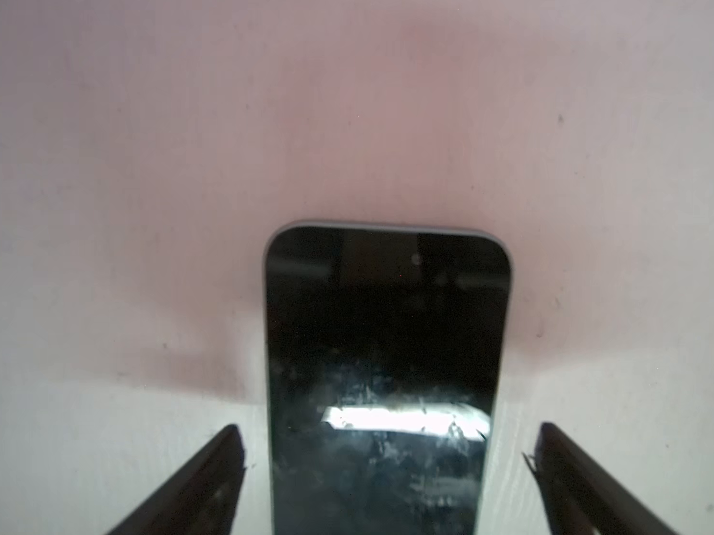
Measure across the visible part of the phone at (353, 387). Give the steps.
Real size ≈ 7.4 cm
Edge pixels: (266, 387), (497, 387)
Size in the image = 497 − 266 = 231 px
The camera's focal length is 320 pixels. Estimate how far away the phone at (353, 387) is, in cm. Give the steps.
Depth = focal length × real size ÷ size in the image = 320 × 7.4 ÷ 231 = 10.3 cm
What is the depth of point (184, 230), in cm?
9.3
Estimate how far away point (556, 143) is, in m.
0.094
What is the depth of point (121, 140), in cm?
8.6
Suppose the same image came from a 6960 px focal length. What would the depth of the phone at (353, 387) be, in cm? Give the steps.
Depth = focal length × real size ÷ size in the image = 6960 × 7.4 ÷ 231 = 223.0 cm
